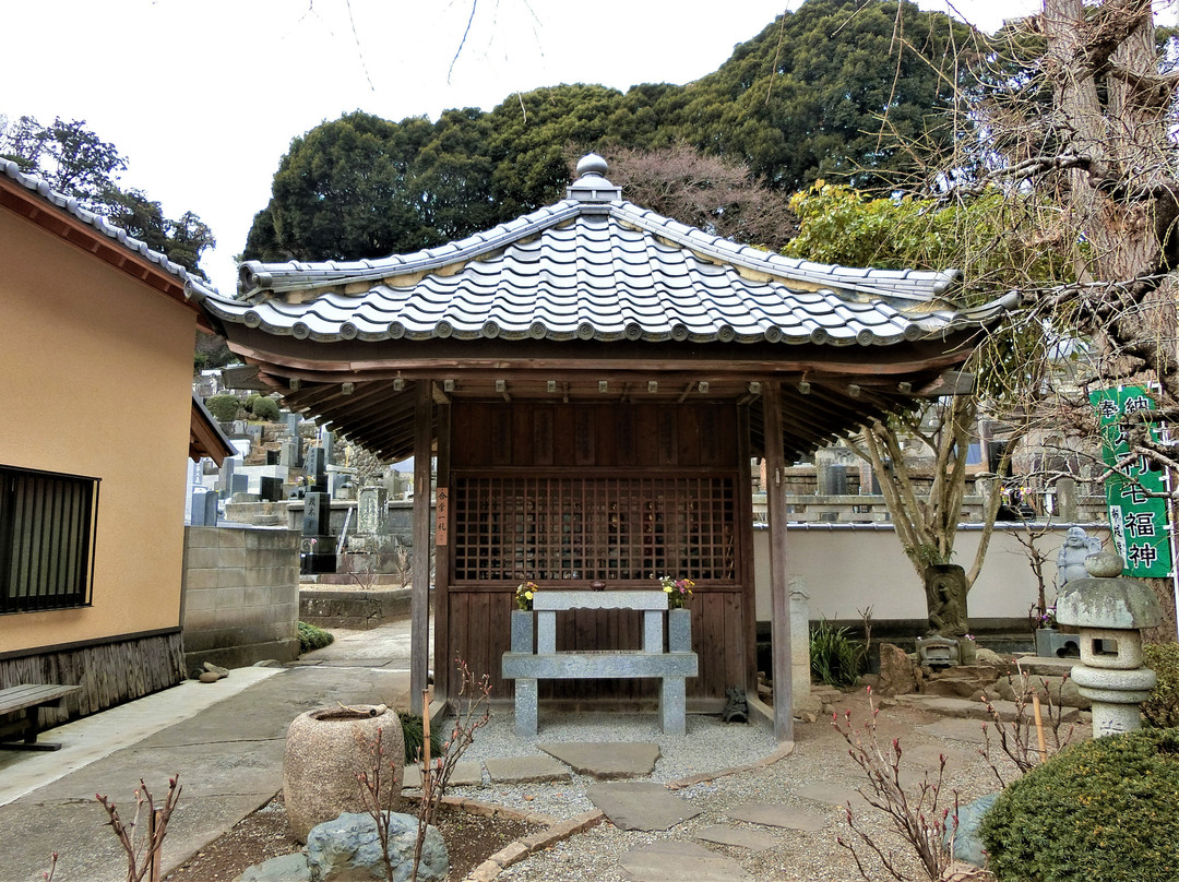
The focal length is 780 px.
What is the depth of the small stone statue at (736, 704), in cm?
722.7
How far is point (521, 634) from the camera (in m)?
6.801
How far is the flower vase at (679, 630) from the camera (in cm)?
687.5
